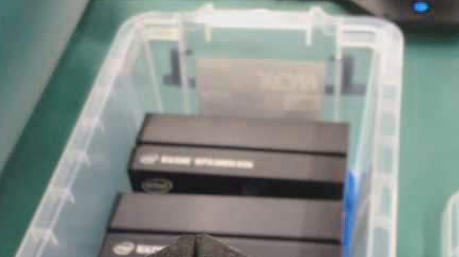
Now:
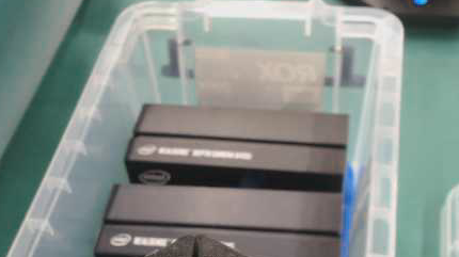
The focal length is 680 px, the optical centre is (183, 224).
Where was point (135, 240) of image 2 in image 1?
[138, 248]
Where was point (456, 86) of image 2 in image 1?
[456, 93]
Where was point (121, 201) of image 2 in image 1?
[124, 209]
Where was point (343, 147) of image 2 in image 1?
[343, 156]
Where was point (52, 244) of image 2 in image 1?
[56, 254]
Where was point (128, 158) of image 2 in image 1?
[131, 167]
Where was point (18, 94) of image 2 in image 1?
[21, 103]
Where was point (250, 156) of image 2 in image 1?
[251, 164]
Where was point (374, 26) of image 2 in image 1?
[374, 35]
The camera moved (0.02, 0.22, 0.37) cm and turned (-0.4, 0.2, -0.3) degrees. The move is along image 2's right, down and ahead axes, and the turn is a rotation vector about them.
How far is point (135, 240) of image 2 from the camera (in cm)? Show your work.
Match in image 1: (138, 248)
Lens distortion: small
Corrected for the turn = (138, 248) rotated by (0.4, -0.2, 0.3) degrees = (136, 243)
Shift in y = 243 - 240 = 3 px, too small to triangulate
Depth ≈ 41.4 cm
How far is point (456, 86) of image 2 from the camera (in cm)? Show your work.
Match in image 1: (456, 93)
Lens distortion: small
Corrected for the turn = (456, 93) rotated by (0.4, -0.2, 0.3) degrees = (454, 90)
Shift in y = 90 - 86 = 4 px, too small to triangulate
Depth ≈ 64.5 cm
